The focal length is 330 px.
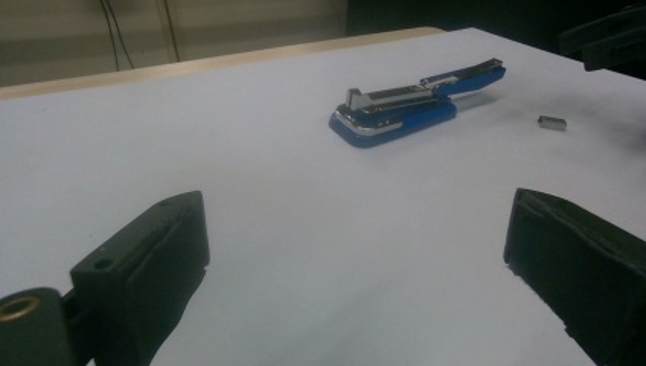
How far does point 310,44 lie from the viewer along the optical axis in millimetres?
569

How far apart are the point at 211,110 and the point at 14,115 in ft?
0.57

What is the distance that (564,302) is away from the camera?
0.07m

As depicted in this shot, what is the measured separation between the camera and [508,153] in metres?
0.30

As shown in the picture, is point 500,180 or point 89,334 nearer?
point 89,334

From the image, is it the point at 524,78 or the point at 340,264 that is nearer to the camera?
the point at 340,264

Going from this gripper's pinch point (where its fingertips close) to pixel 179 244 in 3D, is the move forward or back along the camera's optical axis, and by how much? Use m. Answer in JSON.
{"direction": "back", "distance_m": 0.038}

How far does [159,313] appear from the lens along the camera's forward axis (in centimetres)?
6.8

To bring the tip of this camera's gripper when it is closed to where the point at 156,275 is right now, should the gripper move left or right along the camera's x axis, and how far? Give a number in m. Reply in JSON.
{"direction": "left", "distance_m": 0.044}

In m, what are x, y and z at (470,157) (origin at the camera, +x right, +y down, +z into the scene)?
(0.129, -0.022, 0.291)

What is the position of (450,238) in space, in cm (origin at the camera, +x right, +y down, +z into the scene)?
(8.4, 3.7, 21.8)

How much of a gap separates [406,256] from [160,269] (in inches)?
6.40

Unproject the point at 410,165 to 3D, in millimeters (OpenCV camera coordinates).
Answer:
(73, -15, 278)

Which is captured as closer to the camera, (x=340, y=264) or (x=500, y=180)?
(x=340, y=264)

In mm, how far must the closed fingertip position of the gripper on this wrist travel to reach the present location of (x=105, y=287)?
74

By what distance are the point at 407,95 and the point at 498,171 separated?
0.352 feet

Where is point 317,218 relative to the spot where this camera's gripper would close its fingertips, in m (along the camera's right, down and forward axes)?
(-0.014, 0.017, 0.112)

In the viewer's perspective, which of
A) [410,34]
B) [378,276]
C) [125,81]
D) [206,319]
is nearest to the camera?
[206,319]

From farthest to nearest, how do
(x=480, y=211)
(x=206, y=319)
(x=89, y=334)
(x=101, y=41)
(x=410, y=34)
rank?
(x=101, y=41) > (x=410, y=34) > (x=480, y=211) > (x=206, y=319) > (x=89, y=334)

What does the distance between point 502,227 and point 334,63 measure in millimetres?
309

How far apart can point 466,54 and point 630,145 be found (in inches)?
9.99

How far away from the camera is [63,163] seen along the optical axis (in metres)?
0.25

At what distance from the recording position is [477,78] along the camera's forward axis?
13.88 inches

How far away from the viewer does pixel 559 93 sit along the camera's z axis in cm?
41.0

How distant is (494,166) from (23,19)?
140.8cm

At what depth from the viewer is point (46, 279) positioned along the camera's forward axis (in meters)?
0.18

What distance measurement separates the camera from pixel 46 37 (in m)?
1.08
